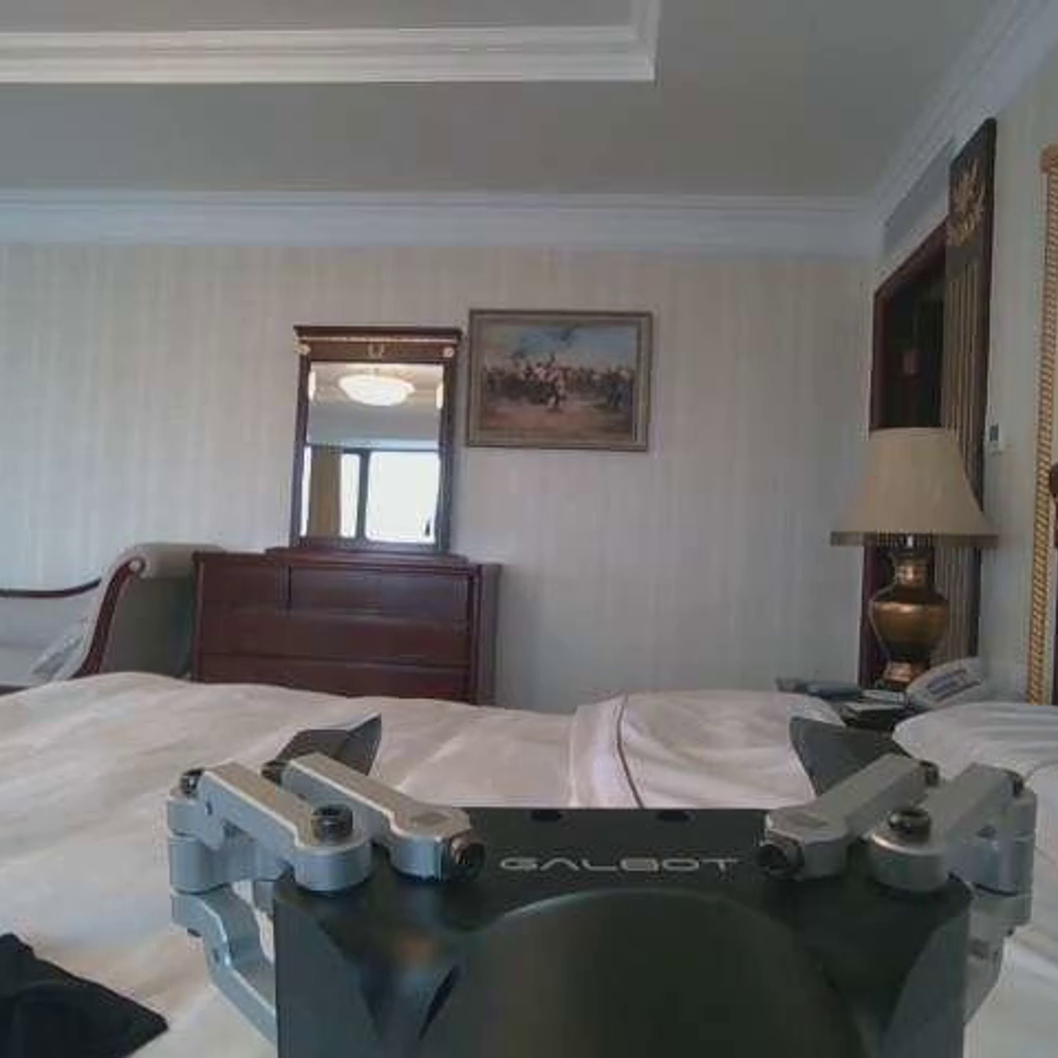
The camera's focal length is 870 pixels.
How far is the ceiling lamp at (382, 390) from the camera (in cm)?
379.9
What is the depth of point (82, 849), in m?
0.876
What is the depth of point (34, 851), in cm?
86.1
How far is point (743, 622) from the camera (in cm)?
360.4
